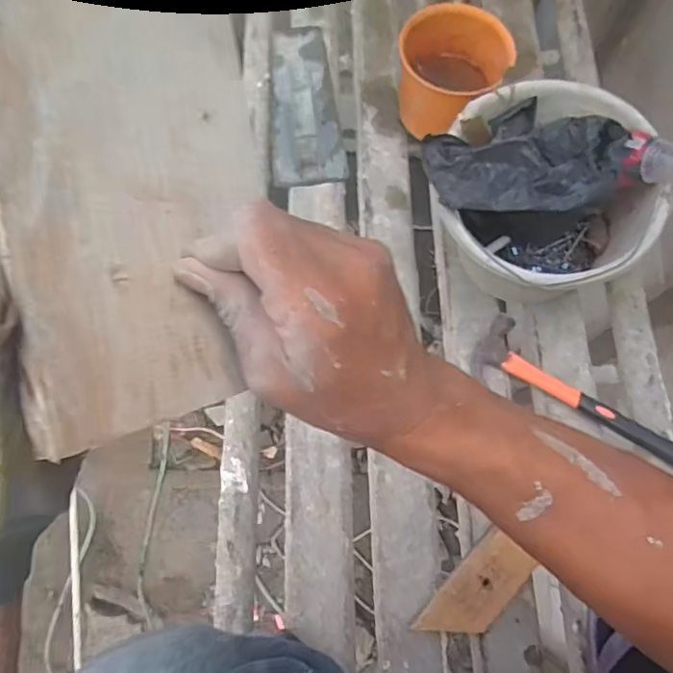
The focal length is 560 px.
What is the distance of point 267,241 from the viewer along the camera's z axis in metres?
0.211

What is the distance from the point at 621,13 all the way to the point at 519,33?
84.3 cm

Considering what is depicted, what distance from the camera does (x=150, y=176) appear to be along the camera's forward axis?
0.241 meters

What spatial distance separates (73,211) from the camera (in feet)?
0.680

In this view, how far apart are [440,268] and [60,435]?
609 millimetres

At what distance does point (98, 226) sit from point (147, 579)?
7.054 feet

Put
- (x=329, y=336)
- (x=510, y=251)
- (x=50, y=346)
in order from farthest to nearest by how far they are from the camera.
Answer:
1. (x=510, y=251)
2. (x=329, y=336)
3. (x=50, y=346)

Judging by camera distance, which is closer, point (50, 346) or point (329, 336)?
point (50, 346)

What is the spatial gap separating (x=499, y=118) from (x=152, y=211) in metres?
0.509

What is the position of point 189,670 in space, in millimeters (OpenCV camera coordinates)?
(-57, 129, 218)

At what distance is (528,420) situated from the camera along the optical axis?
0.908 feet

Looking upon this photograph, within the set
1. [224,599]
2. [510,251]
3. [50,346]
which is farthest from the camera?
[510,251]

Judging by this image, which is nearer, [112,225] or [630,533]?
[112,225]

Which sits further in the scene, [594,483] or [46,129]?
[594,483]

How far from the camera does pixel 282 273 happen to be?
211 mm

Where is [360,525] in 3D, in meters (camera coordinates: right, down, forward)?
(0.027, 0.213, 0.633)

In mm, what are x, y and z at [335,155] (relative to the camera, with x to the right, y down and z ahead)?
(-2, -255, 790)

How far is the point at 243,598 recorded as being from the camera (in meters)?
0.598

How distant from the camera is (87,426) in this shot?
0.658ft

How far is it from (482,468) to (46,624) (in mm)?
2226

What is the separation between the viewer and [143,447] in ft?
7.241

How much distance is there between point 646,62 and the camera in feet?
4.401

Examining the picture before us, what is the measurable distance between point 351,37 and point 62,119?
77.2 centimetres
